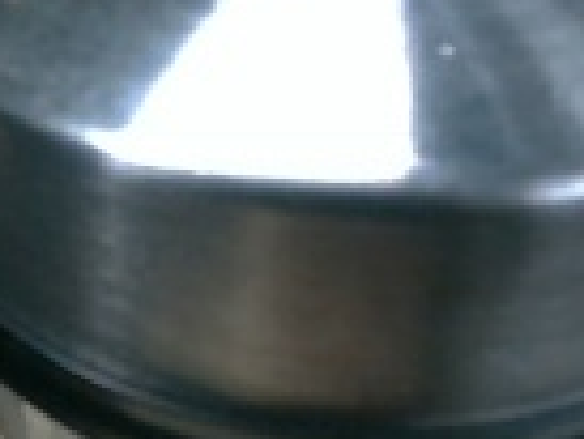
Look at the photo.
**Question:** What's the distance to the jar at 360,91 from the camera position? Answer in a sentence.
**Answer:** Along the camera's viewing axis, the jar at 360,91 is 5.2 centimetres out.

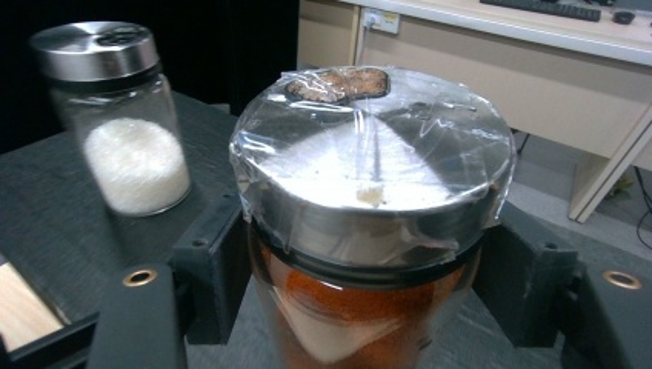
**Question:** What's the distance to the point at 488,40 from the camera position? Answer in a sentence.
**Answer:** Along the camera's viewing axis, the point at 488,40 is 133.8 centimetres out.

